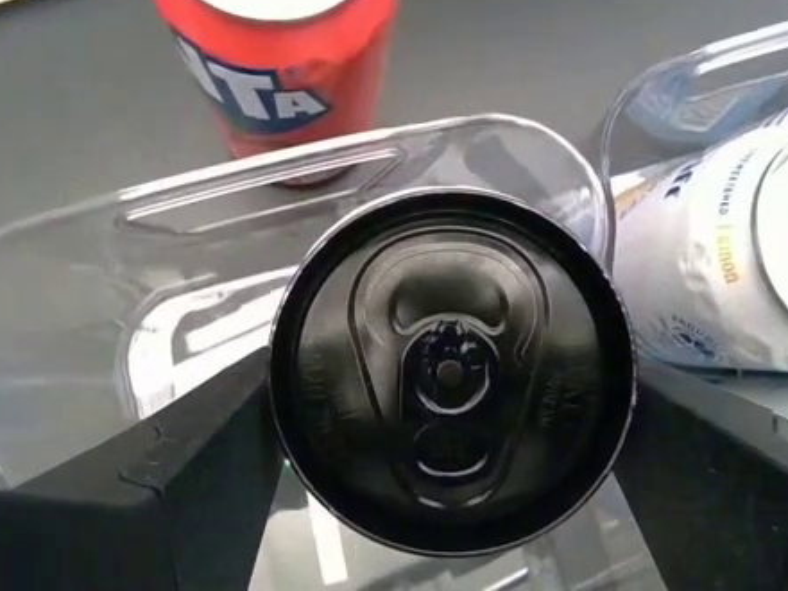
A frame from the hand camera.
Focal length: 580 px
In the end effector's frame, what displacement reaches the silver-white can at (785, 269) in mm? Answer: 82 to the right / 10 up / 31 forward
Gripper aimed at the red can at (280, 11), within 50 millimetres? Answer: No.
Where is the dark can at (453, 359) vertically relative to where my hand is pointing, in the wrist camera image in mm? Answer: 12 up
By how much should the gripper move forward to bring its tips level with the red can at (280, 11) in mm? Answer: 46
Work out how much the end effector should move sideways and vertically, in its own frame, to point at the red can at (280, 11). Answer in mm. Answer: 35 to the left / 66 up
